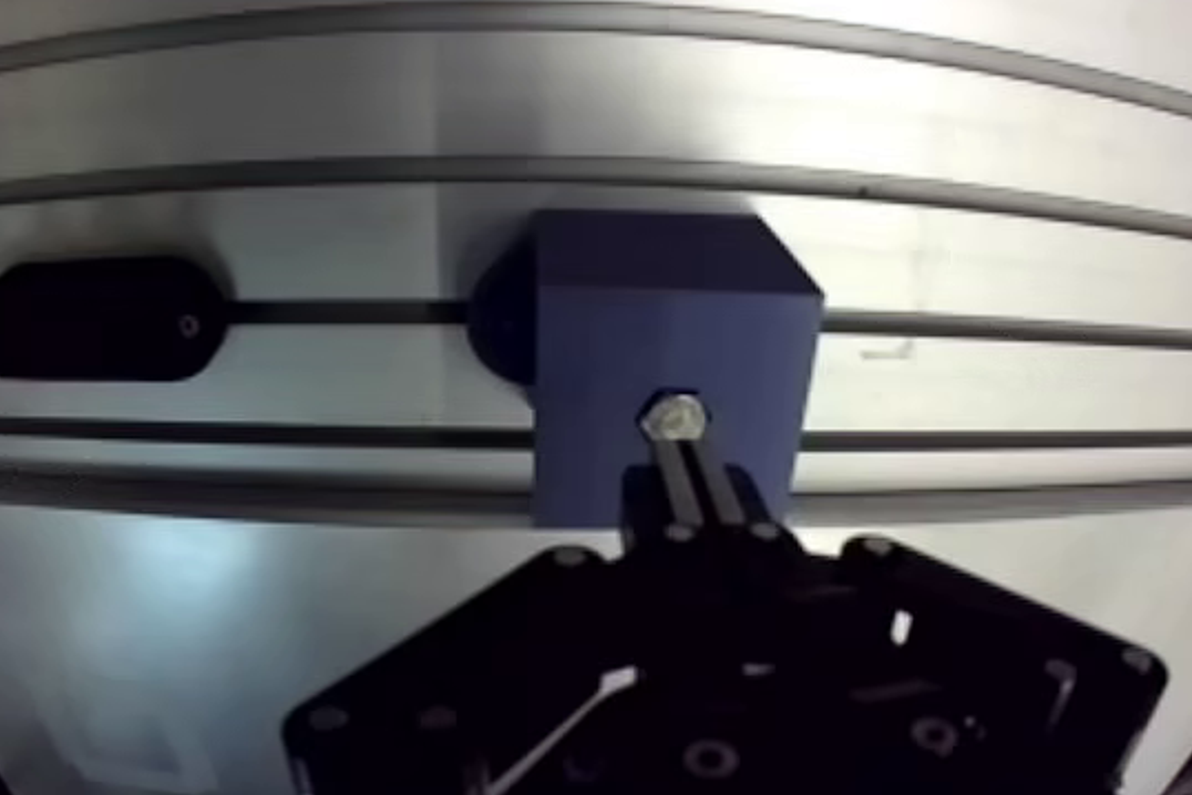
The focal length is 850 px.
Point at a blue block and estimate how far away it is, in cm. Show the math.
Position in the image: (679, 297)
Opposite edges: (537, 369), (811, 365)
Apparent size = sqrt((811 - 537)^2 + (369 - 365)^2) = 274 px
Actual size: about 7.3 cm
Distance = focal length * actual size / apparent size = 850 * 7.3 / 274 = 22.6 cm
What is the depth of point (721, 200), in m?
0.27
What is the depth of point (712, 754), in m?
0.08
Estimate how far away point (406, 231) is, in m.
0.27
